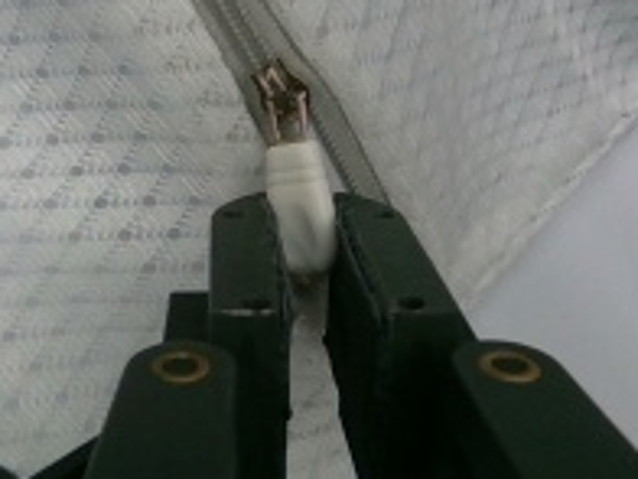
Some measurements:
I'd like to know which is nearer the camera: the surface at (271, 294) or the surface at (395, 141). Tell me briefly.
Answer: The surface at (271, 294) is in front.
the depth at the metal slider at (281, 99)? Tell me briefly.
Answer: Around 12.6 cm.
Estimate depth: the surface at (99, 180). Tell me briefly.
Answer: 13.5 cm from the camera.
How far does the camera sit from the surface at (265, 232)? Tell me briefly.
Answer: 9.5 cm from the camera.
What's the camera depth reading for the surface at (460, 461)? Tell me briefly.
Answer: Around 7.3 cm.
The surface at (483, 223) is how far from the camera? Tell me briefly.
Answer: 17.1 cm, roughly.
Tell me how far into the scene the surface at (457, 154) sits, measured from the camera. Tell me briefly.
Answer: Estimated at 16.4 cm.
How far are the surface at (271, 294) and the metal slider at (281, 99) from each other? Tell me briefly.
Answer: 5.5 cm or so.
